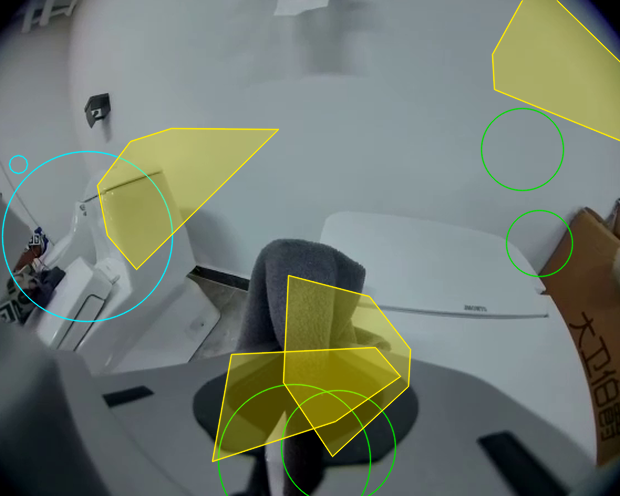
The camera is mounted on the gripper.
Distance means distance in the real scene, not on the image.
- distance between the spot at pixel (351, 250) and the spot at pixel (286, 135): 332 mm
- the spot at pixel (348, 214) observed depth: 273 mm
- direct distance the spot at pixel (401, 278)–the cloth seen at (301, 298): 126 mm
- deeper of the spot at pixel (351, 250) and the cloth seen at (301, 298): The spot at pixel (351, 250)
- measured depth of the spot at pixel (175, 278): 398 mm
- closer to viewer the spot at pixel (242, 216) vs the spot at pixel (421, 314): The spot at pixel (421, 314)
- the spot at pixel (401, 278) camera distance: 165 mm
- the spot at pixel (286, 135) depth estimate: 360 mm
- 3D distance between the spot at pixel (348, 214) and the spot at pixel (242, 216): 400 mm
